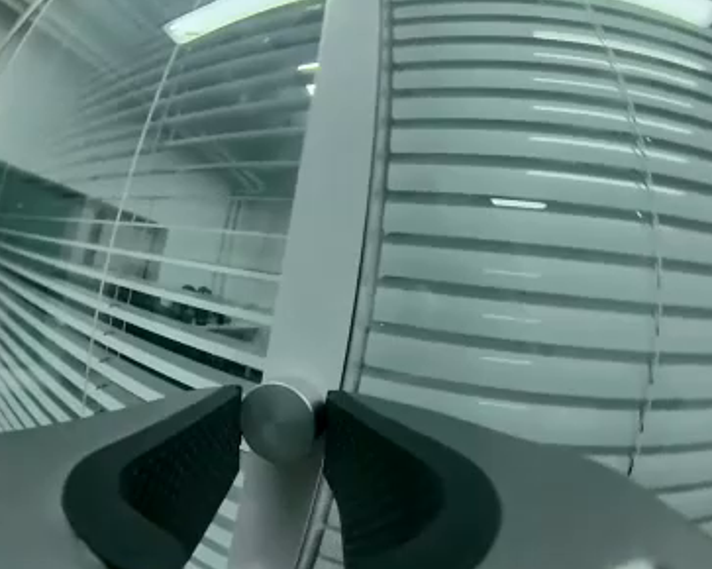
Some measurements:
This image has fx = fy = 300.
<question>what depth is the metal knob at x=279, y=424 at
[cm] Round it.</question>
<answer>10 centimeters.</answer>
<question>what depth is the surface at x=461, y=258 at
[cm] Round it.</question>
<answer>13 centimeters.</answer>
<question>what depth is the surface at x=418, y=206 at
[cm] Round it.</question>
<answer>14 centimeters.</answer>
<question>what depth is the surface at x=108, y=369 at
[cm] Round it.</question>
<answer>17 centimeters.</answer>
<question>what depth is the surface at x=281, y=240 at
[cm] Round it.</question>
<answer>16 centimeters.</answer>
